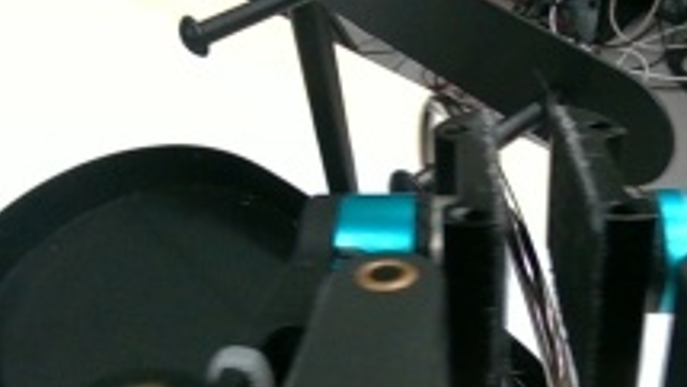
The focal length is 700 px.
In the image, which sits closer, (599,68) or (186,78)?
(599,68)

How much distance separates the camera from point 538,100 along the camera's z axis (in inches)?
5.16

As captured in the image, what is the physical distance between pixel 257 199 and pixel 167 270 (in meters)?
0.055

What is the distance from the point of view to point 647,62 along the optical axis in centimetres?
147.4

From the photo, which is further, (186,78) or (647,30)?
(647,30)

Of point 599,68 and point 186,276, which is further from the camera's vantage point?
point 186,276

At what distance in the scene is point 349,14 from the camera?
174 mm

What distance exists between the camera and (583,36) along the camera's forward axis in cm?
152.6

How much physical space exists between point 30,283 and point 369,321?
324 millimetres

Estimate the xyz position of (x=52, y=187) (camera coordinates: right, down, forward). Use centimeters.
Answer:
(-13.7, -0.3, 36.3)

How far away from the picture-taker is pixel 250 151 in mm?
409

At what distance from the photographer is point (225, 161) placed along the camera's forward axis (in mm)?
362

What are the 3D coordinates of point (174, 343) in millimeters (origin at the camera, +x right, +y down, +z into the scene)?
(-72, 66, 321)

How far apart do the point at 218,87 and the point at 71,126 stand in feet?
0.282

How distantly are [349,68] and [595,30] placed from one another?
3.920 ft

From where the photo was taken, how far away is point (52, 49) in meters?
0.503

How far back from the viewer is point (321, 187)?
385 mm
